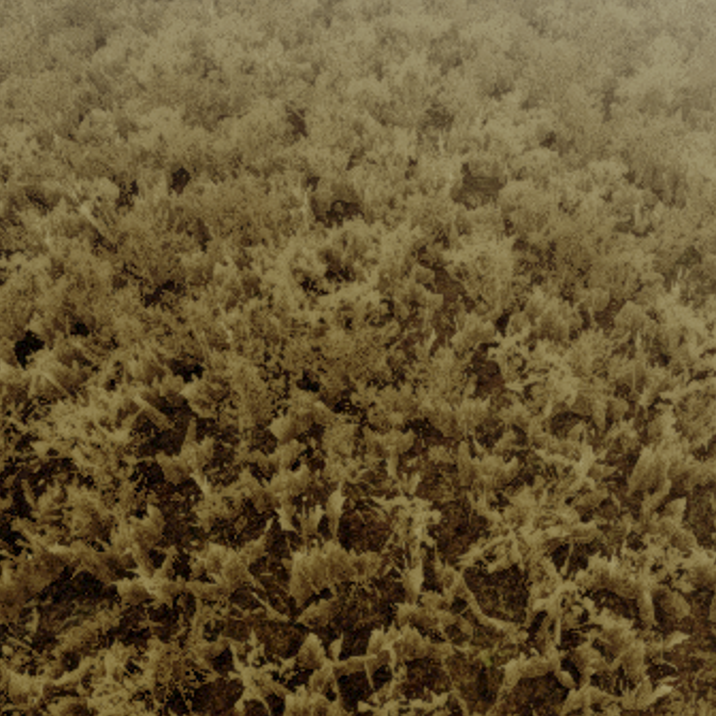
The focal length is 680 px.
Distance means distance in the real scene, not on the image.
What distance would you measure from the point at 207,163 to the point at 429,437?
10.6 ft

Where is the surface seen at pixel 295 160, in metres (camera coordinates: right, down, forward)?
(-0.56, -1.86, 6.37)

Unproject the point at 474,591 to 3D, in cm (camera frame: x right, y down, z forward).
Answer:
(68, 128, 398)

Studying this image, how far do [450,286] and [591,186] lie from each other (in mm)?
1850

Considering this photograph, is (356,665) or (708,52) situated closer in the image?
(356,665)

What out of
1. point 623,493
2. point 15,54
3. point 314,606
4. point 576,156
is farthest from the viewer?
point 15,54

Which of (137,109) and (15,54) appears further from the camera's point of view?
(15,54)

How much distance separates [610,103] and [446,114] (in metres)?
1.89

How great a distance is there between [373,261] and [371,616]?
2.58 meters

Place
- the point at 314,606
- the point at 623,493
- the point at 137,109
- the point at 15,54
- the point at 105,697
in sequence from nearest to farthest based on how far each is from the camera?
1. the point at 105,697
2. the point at 314,606
3. the point at 623,493
4. the point at 137,109
5. the point at 15,54

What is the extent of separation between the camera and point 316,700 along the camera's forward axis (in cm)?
351

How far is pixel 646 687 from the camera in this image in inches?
133

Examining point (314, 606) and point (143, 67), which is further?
point (143, 67)

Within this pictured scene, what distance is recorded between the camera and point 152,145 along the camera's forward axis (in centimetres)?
630

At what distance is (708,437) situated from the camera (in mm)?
4007

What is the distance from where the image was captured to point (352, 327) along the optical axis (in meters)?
4.89

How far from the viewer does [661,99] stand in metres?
6.44

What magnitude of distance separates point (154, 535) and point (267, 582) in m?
0.70

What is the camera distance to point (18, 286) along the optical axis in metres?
5.10

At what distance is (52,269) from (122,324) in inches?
52.6

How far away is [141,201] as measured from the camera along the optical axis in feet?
19.0

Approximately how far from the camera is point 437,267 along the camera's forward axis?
5.59 meters

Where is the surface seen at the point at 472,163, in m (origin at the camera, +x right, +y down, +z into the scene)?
(1.08, -1.86, 6.20)
